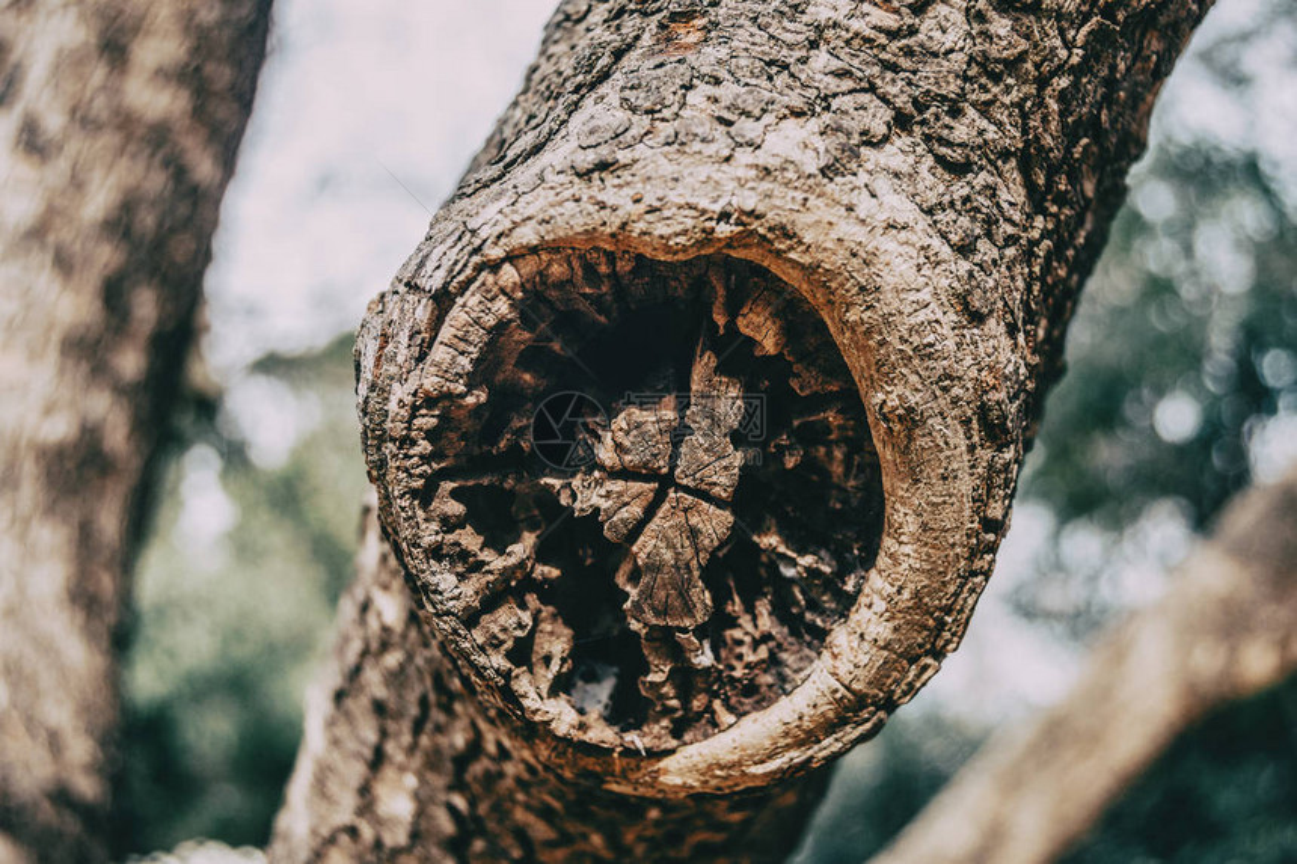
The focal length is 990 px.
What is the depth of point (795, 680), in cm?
27.7
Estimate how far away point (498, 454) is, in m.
0.277
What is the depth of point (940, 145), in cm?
26.0
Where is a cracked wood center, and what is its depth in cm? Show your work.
Location: (640, 493)
Endpoints: (581, 254), (699, 738)
Span in pixels = √((699 - 581)² + (738 - 254)²) = 498 px
True span ≈ 14.0 cm
Depth = focal length × true span / span in pixels = 990 × 14.0 / 498 = 27.8 cm
